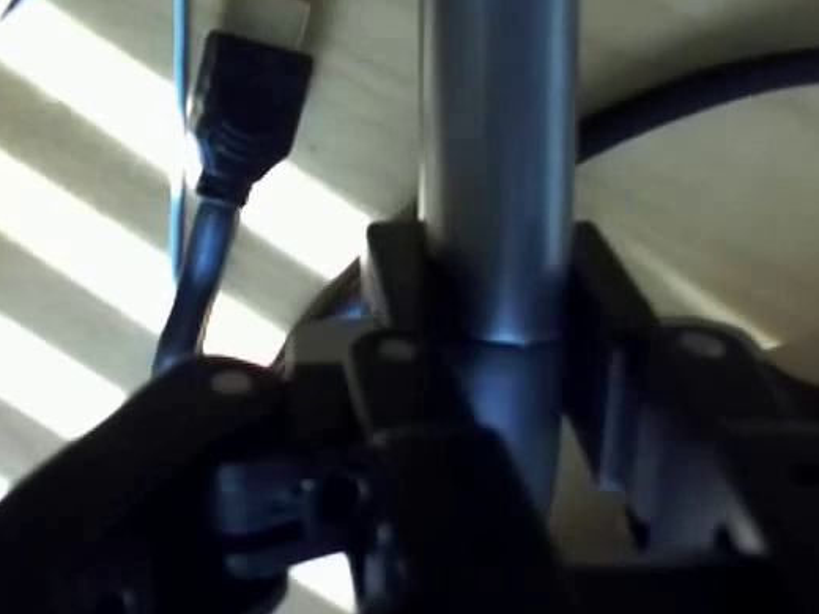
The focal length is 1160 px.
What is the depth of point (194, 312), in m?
0.226
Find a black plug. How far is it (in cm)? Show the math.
Position in the image: (254, 70)
Edges: (195, 85), (300, 110)
Apparent size = sqrt((300 - 195)**2 + (110 - 85)**2) = 108 px
True size ~ 2.0 cm
Distance from the camera = focal length * true size / apparent size = 1160 * 2.0 / 108 = 21.5 cm
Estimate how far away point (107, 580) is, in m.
0.095
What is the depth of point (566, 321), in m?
0.153
